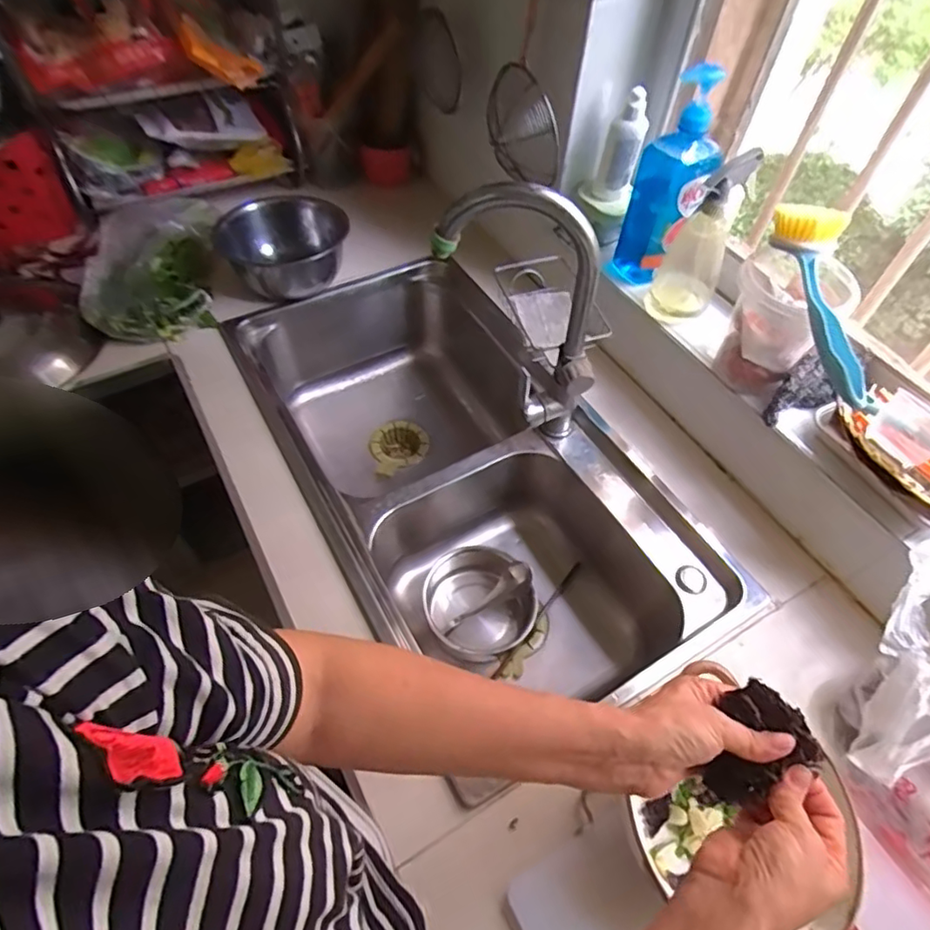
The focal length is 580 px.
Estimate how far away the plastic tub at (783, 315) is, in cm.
69.8
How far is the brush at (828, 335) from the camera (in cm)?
57.8
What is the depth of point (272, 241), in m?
0.967
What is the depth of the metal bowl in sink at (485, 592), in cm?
83.3
